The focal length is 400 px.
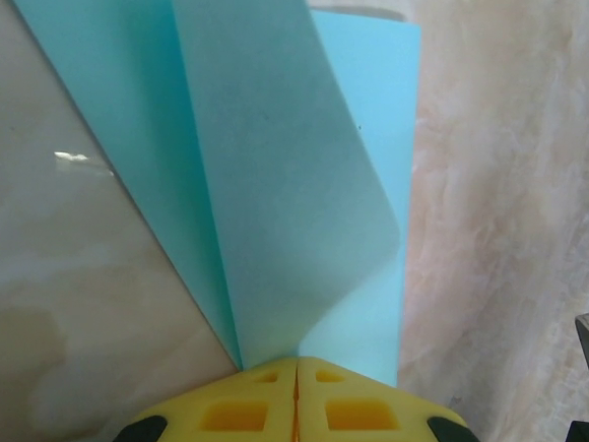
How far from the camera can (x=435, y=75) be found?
0.358 feet

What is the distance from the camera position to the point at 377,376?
117mm

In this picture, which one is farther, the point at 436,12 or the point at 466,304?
the point at 466,304

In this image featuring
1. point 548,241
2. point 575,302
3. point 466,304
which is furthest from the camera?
point 575,302

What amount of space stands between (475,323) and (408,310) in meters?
0.052

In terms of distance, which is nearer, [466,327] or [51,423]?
[51,423]

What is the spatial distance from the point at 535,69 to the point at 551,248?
9.6 cm

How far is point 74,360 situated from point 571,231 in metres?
0.241

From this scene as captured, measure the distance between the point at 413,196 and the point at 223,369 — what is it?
0.069 m

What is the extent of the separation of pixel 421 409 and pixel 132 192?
0.194 feet

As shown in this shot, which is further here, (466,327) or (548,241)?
(548,241)

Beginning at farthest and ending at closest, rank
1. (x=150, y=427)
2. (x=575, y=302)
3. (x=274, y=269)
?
1. (x=575, y=302)
2. (x=274, y=269)
3. (x=150, y=427)

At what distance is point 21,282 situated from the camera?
0.055 meters

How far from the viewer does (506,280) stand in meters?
0.170

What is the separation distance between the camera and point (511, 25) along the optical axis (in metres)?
0.131

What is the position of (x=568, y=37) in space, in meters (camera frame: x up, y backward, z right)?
(0.075, -0.163, 0.112)

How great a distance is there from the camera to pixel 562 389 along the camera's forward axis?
0.898 ft

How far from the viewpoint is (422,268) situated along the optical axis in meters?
0.124

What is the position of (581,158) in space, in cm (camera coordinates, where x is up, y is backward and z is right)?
(3.2, -20.4, 14.7)

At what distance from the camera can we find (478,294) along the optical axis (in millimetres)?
153

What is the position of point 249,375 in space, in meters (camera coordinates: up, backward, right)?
(-0.031, -0.079, -0.009)

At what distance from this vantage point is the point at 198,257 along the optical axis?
72 mm

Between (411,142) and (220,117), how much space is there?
0.058 meters
